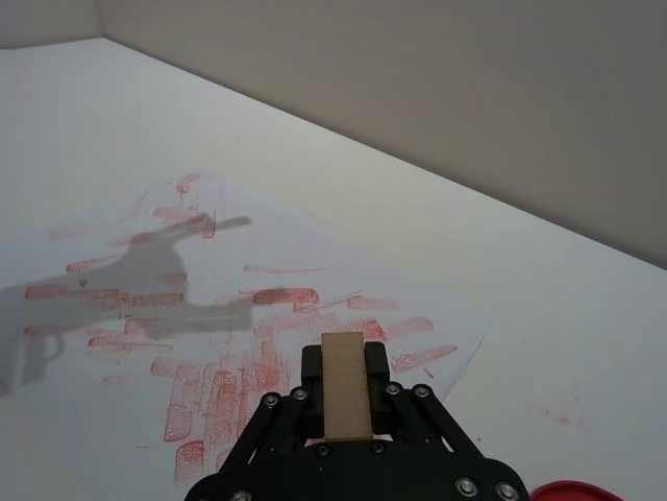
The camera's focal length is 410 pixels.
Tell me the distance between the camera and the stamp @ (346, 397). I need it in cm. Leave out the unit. 14.4
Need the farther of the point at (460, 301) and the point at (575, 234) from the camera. point at (575, 234)
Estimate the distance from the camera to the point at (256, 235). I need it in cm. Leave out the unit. 30.7
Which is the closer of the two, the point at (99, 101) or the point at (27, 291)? point at (27, 291)
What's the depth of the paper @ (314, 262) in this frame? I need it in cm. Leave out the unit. 28.9
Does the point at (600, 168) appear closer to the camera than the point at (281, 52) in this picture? yes
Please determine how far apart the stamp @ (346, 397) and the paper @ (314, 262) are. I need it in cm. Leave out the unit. 15.3
